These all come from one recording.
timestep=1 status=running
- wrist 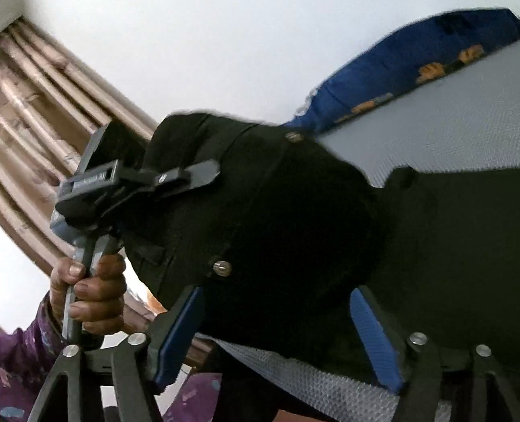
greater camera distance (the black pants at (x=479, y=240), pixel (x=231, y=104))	Pixel (x=231, y=104)
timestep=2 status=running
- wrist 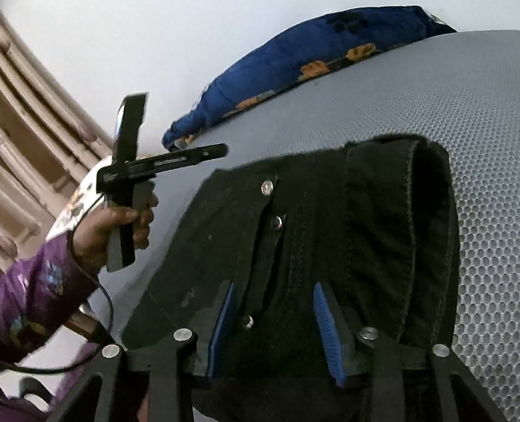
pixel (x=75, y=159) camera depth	993 mm
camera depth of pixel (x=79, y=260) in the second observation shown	264 mm
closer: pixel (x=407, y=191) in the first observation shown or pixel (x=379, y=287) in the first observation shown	Pixel (x=379, y=287) in the first observation shown
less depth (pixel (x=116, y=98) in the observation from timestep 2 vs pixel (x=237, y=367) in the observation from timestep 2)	Pixel (x=237, y=367) in the observation from timestep 2
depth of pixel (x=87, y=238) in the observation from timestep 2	261 mm
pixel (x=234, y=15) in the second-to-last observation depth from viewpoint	554 mm
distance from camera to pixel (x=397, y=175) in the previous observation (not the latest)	261 mm
